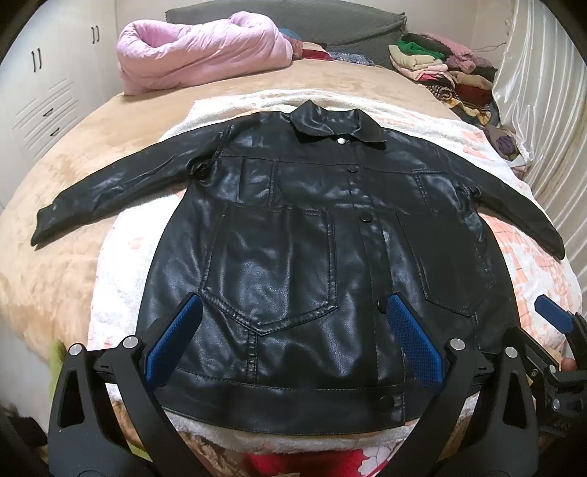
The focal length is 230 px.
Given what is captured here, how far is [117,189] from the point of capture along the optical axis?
11.23 inches

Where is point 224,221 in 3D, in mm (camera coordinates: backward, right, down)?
(-252, -76, -17)

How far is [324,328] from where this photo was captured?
0.184 meters

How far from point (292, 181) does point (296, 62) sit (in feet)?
4.231

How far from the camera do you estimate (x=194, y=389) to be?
14.2 centimetres

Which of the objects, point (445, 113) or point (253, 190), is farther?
point (445, 113)

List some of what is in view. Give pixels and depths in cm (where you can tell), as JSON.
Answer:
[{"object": "rolled pink quilt", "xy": [198, 51], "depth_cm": 62.4}, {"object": "black leather jacket", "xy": [293, 235], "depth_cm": 24.7}, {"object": "tan bed cover", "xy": [73, 176]}, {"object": "white-and-orange fleece blanket", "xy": [121, 264], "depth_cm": 21.6}]

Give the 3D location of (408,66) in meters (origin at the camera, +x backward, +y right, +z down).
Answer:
(-1.196, 0.898, -1.294)

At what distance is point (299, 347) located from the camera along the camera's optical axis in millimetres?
173

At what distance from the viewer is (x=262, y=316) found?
18.9 cm

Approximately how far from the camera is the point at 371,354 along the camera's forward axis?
16.9 cm

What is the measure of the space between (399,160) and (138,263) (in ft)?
1.455

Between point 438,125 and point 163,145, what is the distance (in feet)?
2.670

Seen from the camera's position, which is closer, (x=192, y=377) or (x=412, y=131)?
(x=192, y=377)

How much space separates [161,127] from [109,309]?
472 mm

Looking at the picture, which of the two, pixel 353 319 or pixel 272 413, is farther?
pixel 353 319

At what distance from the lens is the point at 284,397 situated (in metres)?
0.146

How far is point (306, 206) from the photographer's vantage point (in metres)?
0.281
